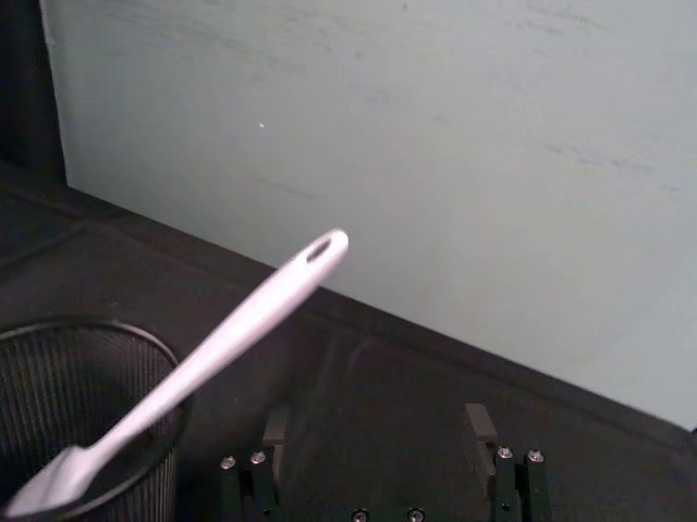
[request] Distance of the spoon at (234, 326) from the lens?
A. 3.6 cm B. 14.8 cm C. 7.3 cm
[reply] B
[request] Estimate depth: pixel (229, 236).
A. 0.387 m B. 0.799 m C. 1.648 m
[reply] B
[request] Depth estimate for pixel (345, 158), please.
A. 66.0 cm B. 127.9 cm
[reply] A
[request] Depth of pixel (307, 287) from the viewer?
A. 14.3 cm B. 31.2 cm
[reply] A
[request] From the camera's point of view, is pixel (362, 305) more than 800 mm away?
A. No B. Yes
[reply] A
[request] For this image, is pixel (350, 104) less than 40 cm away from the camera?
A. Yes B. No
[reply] B
